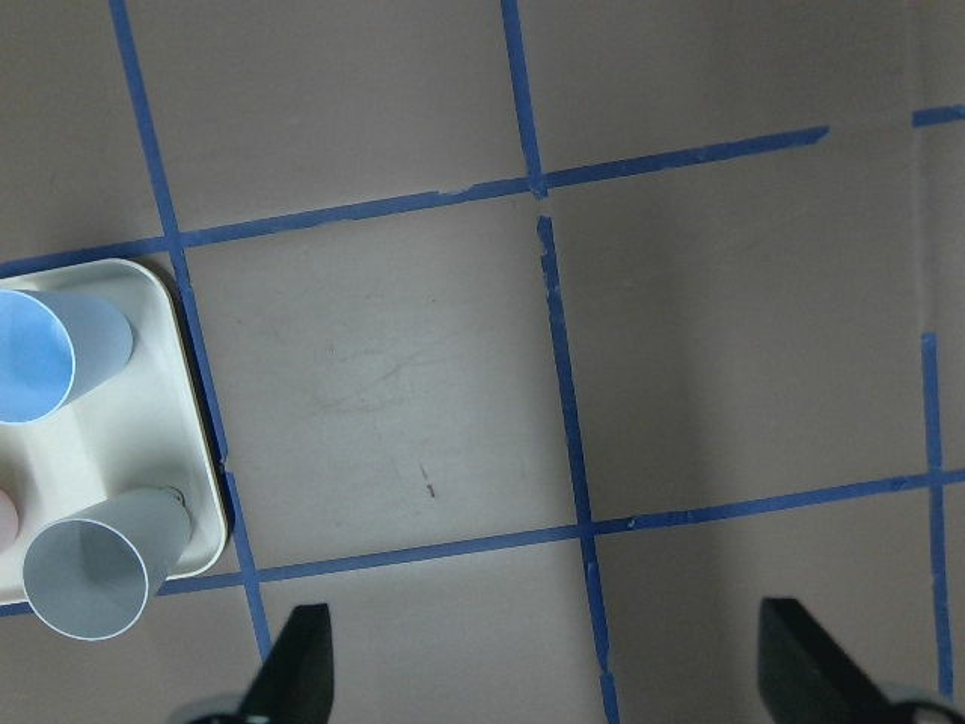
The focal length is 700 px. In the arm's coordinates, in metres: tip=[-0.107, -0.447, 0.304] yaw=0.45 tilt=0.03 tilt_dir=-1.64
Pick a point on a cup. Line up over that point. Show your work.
Cup: pixel (95, 566)
Where the gripper would land: (515, 386)
Offset right in the image ≈ -0.276 m
Offset up in the image ≈ -0.109 m
Image right, in the arm's axes = (cos(yaw), sin(yaw)) = (cos(0.45), sin(0.45)) = (0.900, 0.435)
Image up, in the arm's axes = (-sin(yaw), cos(yaw)) = (-0.435, 0.900)
Move = offset right × image right + offset up × image up = -0.276 × (0.900, 0.435) + (-0.109) × (-0.435, 0.900) = (-0.201, -0.218) m
New position = tip + move = (-0.107, -0.447) + (-0.201, -0.218) = (-0.308, -0.665) m
Distance to move = √((-0.201)² + (-0.218)²) = 0.297 m
Lined up before the move (within 0.02 m)? 0.297 ≥ 0.02, so no
